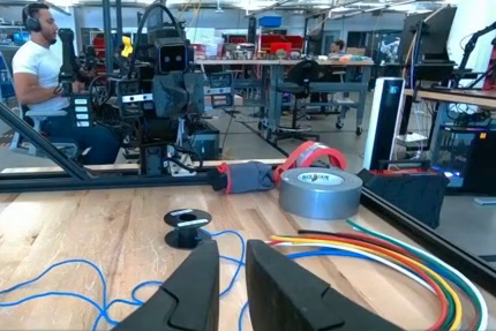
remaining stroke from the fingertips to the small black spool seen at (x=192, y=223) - 37 cm.
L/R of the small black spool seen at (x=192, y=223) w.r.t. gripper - Left.
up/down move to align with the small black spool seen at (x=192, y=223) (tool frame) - 16 cm down.
